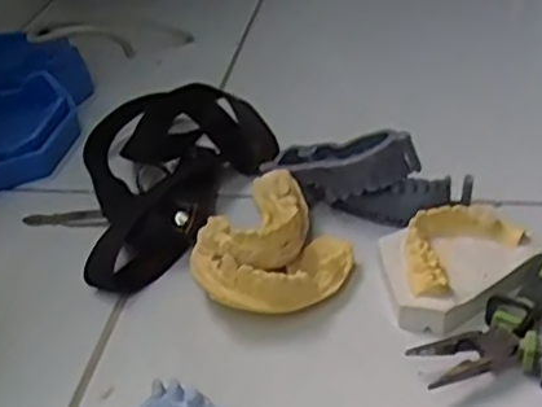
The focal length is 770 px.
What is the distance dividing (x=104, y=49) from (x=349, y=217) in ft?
0.81

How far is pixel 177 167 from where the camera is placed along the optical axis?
414 millimetres

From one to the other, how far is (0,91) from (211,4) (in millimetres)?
207

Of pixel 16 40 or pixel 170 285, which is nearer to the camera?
pixel 170 285

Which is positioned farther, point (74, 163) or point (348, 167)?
point (74, 163)

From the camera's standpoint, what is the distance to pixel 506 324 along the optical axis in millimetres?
301

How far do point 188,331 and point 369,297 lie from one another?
0.266 ft

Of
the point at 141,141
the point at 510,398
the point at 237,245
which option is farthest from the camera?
the point at 141,141

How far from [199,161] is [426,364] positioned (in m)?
0.18

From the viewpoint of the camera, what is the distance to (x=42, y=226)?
0.39m

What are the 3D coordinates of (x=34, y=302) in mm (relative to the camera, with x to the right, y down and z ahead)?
(-109, 45, 351)

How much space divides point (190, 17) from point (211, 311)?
0.33 meters

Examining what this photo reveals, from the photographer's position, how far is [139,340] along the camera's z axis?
0.33 metres

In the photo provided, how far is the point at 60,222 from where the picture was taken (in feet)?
1.29

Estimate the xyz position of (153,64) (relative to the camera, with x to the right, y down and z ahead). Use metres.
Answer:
(-0.084, -0.100, 0.548)

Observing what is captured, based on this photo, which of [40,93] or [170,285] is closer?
[170,285]

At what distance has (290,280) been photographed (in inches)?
12.68

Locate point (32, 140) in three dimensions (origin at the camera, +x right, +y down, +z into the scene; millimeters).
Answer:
(-135, -36, 433)

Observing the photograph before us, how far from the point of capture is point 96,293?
35.1cm

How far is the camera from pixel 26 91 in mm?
462

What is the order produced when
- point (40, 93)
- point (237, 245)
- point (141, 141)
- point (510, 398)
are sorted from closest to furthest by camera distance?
point (510, 398)
point (237, 245)
point (141, 141)
point (40, 93)

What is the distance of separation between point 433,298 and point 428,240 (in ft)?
0.13

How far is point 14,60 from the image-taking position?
1.573 ft
